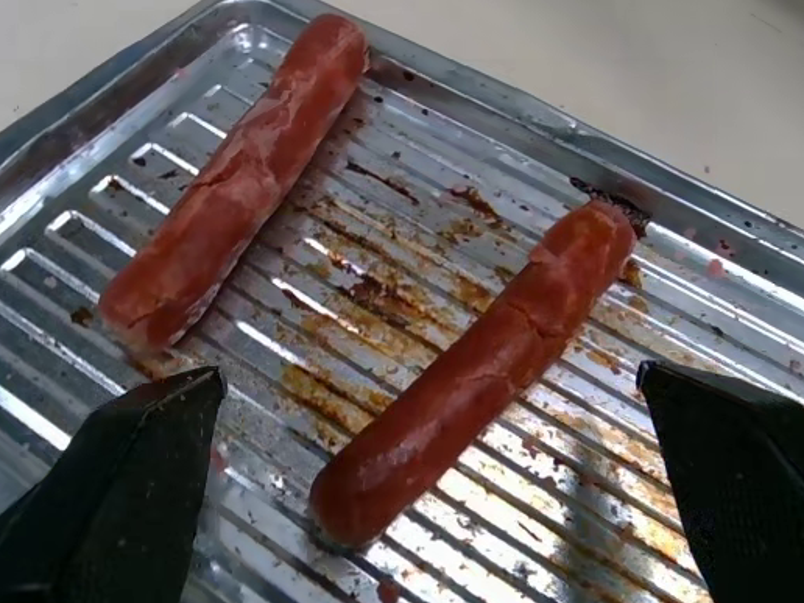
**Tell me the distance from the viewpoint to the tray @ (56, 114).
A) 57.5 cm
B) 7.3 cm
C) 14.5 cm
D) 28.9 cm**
C

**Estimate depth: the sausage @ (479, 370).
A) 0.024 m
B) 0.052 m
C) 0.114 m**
C

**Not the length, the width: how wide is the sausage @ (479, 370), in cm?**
1.5 cm

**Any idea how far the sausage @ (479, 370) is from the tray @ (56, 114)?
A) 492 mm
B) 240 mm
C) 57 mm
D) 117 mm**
D

